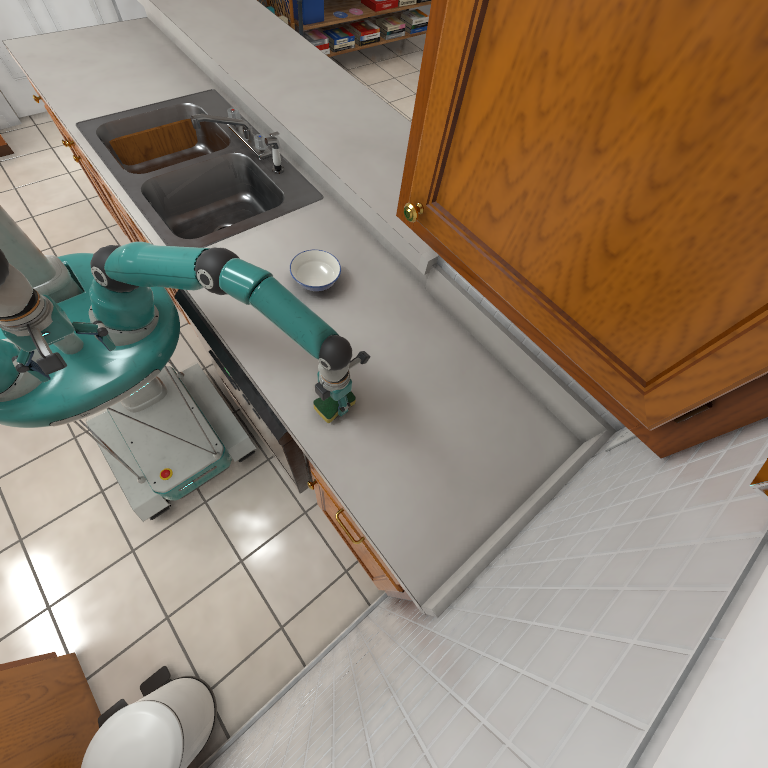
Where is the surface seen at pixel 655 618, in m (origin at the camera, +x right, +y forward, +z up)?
(0.199, 0.280, -0.172)

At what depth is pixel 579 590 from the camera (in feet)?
1.316

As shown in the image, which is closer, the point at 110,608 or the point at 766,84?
the point at 766,84

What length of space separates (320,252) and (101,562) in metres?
1.497

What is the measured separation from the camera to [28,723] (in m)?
1.061

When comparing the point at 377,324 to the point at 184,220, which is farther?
the point at 184,220

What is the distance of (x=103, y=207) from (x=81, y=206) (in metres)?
0.126

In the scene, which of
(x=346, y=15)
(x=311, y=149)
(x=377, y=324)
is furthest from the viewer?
(x=346, y=15)

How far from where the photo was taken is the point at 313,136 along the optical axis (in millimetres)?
1318

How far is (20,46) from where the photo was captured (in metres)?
1.593

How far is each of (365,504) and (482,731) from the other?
587 millimetres

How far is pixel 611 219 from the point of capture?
418 millimetres

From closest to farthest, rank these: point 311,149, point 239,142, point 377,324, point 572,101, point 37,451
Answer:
point 572,101 → point 377,324 → point 311,149 → point 239,142 → point 37,451

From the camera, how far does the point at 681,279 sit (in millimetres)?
396

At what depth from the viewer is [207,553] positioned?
158.6 cm

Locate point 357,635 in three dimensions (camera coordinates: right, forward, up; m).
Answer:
(-0.088, 1.266, -0.831)

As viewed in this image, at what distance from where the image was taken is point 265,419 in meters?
1.042

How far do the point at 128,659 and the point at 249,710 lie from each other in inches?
18.93

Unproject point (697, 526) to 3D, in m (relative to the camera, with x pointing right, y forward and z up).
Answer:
(0.278, 0.340, -0.126)

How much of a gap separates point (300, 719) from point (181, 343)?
5.763ft

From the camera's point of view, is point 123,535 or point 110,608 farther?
point 123,535

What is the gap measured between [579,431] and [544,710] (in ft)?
2.772

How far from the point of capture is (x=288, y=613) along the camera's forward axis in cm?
152.1
